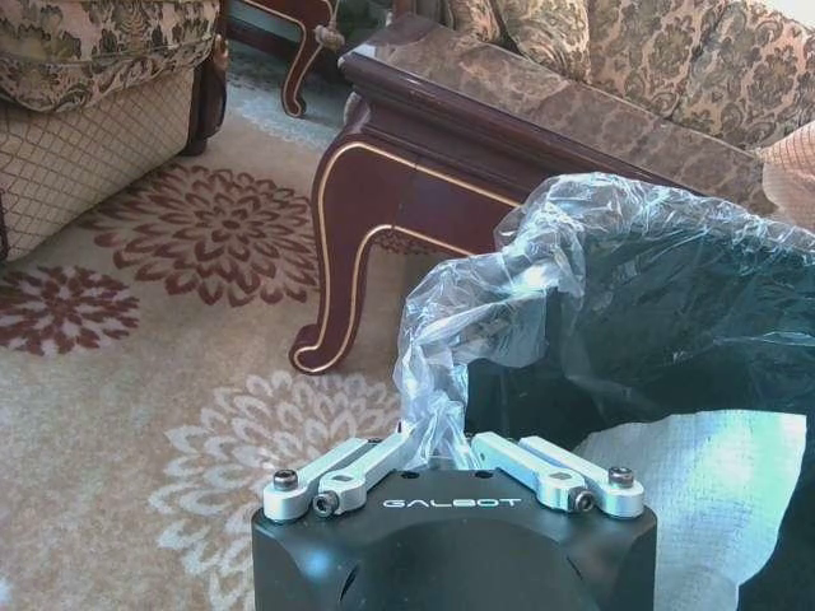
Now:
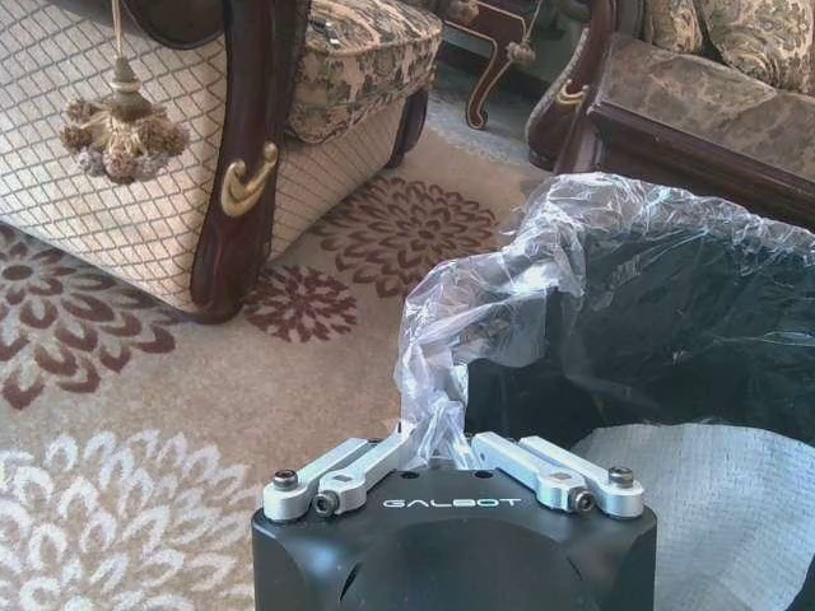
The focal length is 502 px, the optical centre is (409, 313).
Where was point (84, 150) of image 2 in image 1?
out of view
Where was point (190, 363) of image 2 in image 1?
out of view
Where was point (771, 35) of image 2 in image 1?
[555, 29]
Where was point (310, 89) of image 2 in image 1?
[15, 39]
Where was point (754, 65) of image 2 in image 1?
[544, 56]
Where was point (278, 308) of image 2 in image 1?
[27, 317]
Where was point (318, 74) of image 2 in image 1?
[23, 19]
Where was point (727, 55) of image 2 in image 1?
[522, 46]
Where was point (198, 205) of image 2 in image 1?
out of view
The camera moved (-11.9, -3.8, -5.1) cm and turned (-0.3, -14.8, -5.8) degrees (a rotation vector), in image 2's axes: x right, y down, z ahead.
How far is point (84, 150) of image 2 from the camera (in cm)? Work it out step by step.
Same point in image 1: out of view, so can't triangulate
Depth ≈ 43.4 cm
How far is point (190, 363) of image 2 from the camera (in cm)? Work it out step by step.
Same point in image 1: out of view, so can't triangulate
Depth ≈ 77.1 cm
